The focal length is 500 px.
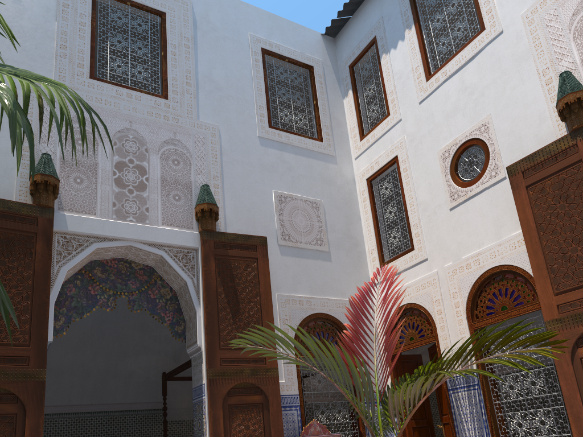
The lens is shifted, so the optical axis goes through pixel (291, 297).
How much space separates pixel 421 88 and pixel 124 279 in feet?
10.1

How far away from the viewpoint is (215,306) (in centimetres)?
388

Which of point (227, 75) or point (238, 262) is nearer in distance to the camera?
point (238, 262)

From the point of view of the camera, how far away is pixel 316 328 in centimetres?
443

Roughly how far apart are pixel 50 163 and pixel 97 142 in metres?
0.46

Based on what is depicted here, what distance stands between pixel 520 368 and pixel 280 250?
97.8 inches

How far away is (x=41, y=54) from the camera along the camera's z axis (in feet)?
12.7

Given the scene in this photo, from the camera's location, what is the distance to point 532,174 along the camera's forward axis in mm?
3373

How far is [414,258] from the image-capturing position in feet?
14.5

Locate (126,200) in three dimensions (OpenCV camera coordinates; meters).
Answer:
(-1.27, -0.75, 3.86)

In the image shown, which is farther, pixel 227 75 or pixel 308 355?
pixel 227 75

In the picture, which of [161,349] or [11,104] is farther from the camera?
[161,349]

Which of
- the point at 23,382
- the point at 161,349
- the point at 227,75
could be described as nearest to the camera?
the point at 23,382

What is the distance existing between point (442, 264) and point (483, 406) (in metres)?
1.18

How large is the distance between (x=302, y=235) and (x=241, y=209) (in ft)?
2.07

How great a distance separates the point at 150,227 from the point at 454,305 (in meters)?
2.48

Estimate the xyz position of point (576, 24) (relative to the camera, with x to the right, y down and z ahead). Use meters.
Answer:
(1.87, -1.80, 3.28)

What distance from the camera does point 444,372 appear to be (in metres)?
2.64

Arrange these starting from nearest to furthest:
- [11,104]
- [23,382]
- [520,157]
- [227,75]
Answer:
[11,104] < [23,382] < [520,157] < [227,75]

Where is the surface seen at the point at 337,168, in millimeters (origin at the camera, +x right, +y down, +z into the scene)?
(474, -1331, 5162)

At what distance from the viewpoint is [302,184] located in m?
4.85

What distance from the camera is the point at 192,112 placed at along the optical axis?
443 centimetres

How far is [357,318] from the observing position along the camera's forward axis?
363cm
